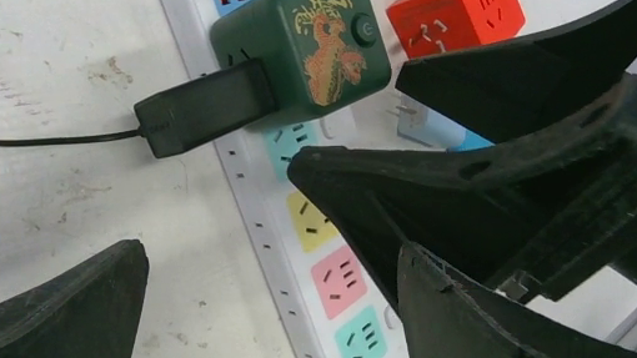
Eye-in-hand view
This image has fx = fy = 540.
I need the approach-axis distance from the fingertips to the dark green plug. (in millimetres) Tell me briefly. Roughly 110 mm.
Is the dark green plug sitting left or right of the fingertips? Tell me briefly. Right, judging by the image.
